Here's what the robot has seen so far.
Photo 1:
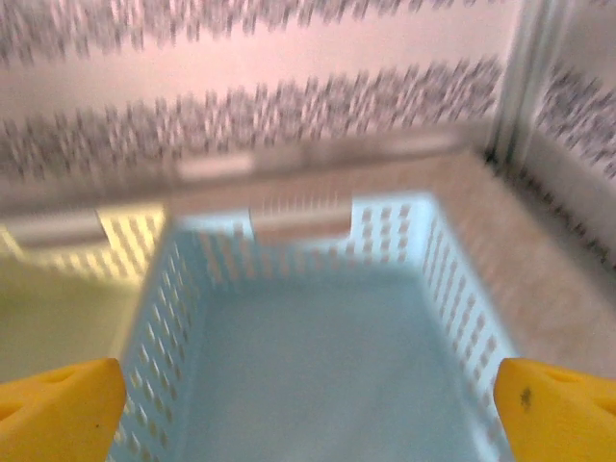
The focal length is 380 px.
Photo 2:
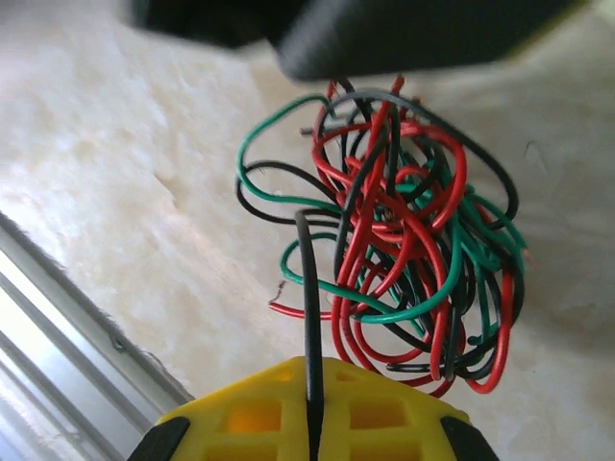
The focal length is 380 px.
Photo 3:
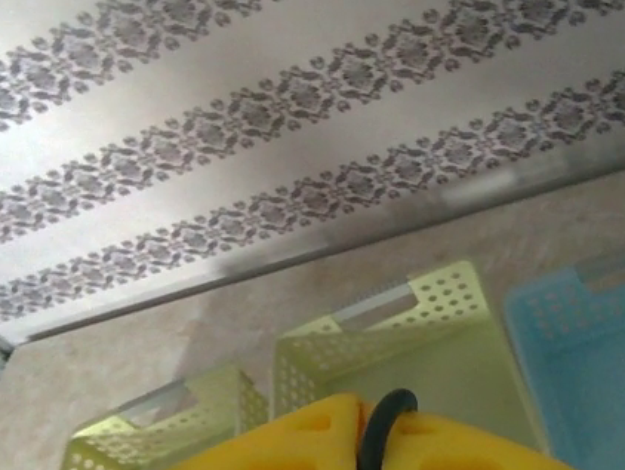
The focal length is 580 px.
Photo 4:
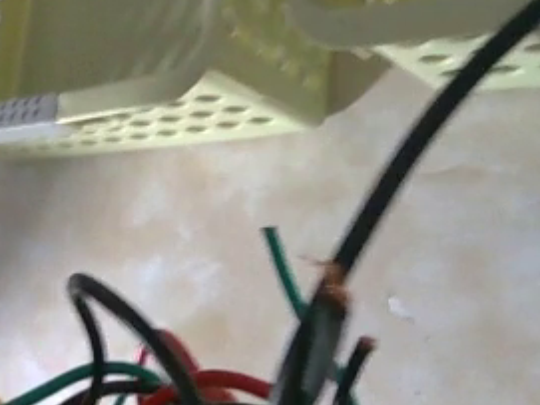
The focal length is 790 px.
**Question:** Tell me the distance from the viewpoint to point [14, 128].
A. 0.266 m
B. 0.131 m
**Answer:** A.

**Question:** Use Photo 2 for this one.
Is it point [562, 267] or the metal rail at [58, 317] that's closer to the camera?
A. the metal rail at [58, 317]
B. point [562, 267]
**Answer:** B.

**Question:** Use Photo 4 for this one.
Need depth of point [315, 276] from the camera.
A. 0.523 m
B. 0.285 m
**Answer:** B.

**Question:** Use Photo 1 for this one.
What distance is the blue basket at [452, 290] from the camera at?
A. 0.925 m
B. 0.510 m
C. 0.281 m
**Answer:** C.

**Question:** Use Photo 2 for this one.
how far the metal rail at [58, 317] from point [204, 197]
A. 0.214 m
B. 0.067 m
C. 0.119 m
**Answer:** C.

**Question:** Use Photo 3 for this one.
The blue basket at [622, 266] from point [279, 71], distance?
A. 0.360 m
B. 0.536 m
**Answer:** A.

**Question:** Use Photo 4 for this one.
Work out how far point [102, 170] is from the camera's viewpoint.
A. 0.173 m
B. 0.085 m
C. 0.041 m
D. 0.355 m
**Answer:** D.

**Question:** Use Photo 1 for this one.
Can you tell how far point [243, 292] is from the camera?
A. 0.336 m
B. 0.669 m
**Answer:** A.

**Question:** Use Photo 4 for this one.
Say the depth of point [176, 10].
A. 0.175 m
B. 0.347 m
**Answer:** B.

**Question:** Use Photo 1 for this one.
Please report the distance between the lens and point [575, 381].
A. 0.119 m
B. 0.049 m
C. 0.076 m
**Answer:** C.

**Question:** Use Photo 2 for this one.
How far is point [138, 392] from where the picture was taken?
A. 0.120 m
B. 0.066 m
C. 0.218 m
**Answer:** C.

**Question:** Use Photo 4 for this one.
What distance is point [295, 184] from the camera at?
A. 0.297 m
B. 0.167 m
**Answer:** A.

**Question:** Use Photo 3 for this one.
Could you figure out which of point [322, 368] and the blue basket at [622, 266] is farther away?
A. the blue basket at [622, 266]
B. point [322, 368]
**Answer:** B.

